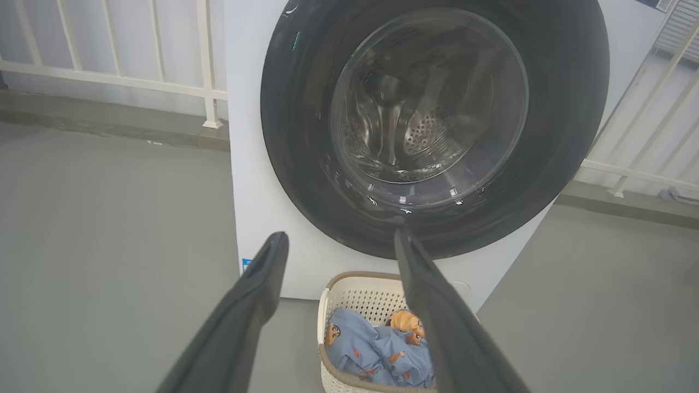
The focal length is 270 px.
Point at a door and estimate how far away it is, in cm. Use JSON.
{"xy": [295, 136], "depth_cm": 37.4}
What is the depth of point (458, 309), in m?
0.076
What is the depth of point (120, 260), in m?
0.607
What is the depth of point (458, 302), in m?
0.078
